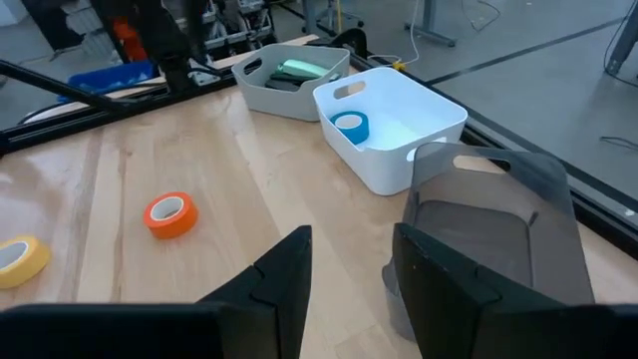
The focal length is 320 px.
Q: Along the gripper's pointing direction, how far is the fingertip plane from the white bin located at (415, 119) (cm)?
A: 40.2 cm
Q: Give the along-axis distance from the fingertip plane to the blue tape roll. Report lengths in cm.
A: 41.0 cm
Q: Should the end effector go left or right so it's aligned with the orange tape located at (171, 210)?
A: left
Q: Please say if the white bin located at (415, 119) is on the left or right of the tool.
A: right
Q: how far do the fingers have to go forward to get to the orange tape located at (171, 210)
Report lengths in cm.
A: 29.6 cm
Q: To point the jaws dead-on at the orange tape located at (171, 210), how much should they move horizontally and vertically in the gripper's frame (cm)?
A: 21.1 cm to the left; 13.5 cm down
